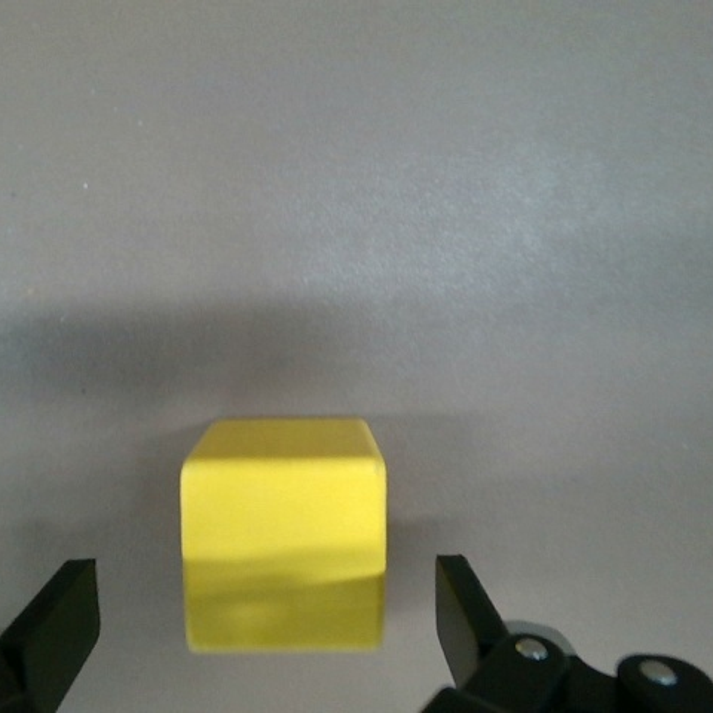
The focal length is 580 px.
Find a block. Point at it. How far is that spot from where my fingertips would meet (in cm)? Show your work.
Where the fingertips would meet: at (267, 568), depth ≈ 16.4 cm
Block: at (284, 531), depth ≈ 13.8 cm
Ahead = object depth − fingertip depth = 13.8 − 16.4 = -2.6 cm
Right of the fingertips ≈ 0.6 cm
Down from the fingertips ≈ -1.8 cm
Straight-line distance = √(ahead² + right² + down²) = √((-2.6)² + 0.6² + (-1.8)²) = 3.2 cm
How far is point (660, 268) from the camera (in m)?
0.184
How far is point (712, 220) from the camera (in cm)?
18.2
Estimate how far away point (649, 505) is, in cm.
19.1
